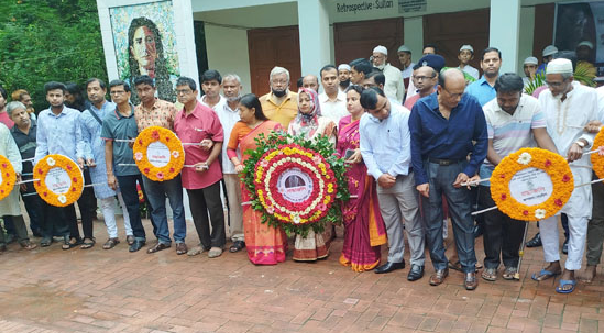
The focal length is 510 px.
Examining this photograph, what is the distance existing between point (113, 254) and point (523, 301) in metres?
4.51

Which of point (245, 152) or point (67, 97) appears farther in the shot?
point (67, 97)

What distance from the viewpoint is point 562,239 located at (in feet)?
18.2

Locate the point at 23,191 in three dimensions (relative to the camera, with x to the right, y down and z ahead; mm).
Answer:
(-3537, 319, 6495)

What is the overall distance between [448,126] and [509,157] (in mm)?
544

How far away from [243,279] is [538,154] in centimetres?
293

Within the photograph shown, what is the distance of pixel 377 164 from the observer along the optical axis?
4.68m

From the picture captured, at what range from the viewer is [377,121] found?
4.58 metres

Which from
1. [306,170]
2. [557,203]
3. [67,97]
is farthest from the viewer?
[67,97]

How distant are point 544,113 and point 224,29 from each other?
9.62m

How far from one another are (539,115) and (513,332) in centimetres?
177

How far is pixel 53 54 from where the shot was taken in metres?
10.9

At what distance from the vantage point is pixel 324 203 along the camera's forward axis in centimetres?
492

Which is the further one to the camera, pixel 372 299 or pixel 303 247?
pixel 303 247

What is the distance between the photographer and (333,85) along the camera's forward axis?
19.7 ft

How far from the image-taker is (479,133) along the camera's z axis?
420cm

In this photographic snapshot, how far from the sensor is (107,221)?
6299 mm

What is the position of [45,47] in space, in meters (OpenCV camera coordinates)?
(-5.61, -2.61, 11.11)

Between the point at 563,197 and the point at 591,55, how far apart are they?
680 centimetres

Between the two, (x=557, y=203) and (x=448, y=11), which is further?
(x=448, y=11)

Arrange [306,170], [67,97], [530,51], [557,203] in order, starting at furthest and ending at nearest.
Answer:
[530,51], [67,97], [306,170], [557,203]

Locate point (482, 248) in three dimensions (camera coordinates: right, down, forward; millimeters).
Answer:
(1950, 890, 5441)

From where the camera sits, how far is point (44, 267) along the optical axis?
5.84 metres
